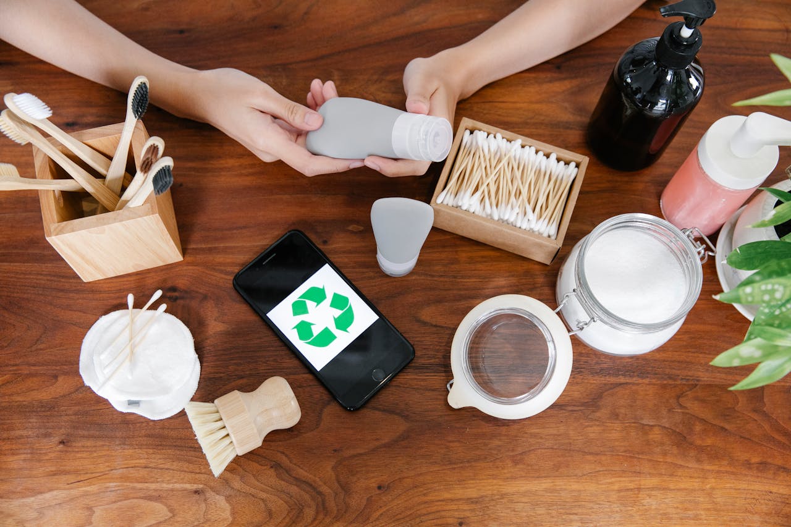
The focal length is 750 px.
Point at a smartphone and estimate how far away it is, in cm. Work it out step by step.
Location: (324, 319)
Edges: (260, 254), (385, 383)
Size in pixels = sqrt((385 - 260)^2 + (383 - 254)^2) = 180 px
Actual size ≈ 14.0 cm
Distance from the camera = focal length * actual size / size in pixels = 750 * 14.0 / 180 = 58.3 cm
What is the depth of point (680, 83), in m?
0.524
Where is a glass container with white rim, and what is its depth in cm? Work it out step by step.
Location: (631, 283)
Edges: (573, 327), (699, 233)
Size in pixels = sqrt((699 - 573)^2 + (327 - 233)^2) = 157 px
Actual size ≈ 11.4 cm
Distance from the camera = focal length * actual size / size in pixels = 750 * 11.4 / 157 = 54.5 cm
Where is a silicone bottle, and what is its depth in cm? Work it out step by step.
Location: (378, 132)
Edges: (308, 132), (452, 138)
Size in pixels = sqrt((452 - 308)^2 + (138 - 132)^2) = 144 px
Actual size ≈ 10.6 cm
Distance from the camera = focal length * actual size / size in pixels = 750 * 10.6 / 144 = 55.2 cm
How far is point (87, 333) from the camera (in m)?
0.571
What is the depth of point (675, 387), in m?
0.578
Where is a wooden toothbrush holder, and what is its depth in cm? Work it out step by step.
Location: (112, 227)
Edges: (50, 140), (149, 268)
Size in pixels = sqrt((149 - 50)^2 + (268 - 140)^2) = 162 px
Actual size ≈ 11.5 cm
Distance from the camera = focal length * actual size / size in pixels = 750 * 11.5 / 162 = 53.2 cm
